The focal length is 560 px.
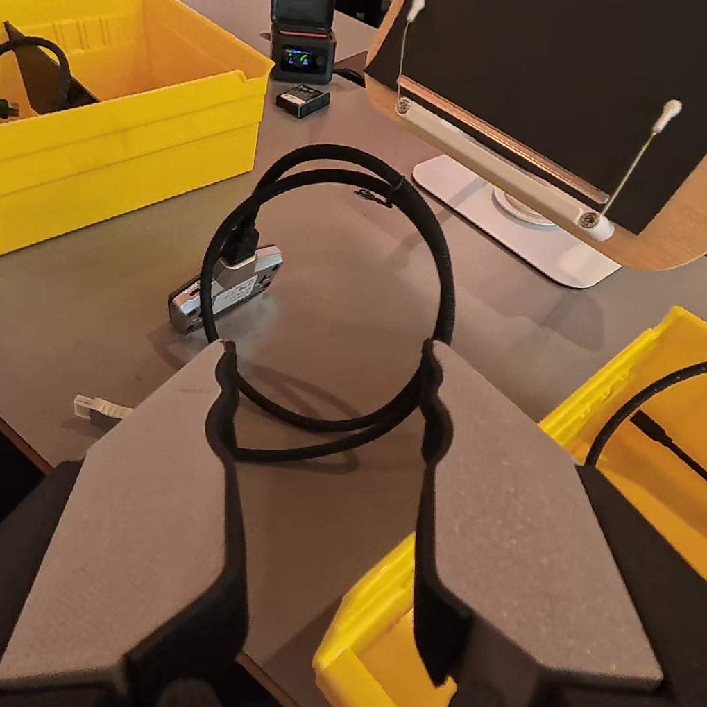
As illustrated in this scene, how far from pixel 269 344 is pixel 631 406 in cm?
24.5

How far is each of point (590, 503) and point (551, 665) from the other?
30 millimetres

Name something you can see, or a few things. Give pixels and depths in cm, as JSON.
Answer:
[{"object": "white stand", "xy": [529, 233], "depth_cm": 57.0}, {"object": "grey table", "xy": [69, 307], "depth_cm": 40.9}, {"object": "silver HDMI switch", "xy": [234, 288], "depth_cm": 41.0}]

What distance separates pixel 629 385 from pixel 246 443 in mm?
257

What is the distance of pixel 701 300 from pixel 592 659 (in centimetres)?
57.5

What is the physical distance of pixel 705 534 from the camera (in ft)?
1.189

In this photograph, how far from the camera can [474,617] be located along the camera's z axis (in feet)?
0.217

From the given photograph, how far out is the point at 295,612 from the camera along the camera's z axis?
28.9 cm

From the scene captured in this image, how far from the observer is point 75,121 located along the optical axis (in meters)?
0.401

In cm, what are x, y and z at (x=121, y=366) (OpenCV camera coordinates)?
(-16.2, 1.1, 38.1)

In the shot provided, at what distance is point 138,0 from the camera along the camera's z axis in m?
0.587

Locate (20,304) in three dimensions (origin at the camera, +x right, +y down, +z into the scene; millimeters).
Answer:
(-245, -34, 403)

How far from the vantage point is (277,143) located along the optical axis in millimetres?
616

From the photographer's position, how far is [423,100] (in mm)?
511

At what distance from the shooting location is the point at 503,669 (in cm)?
6.3
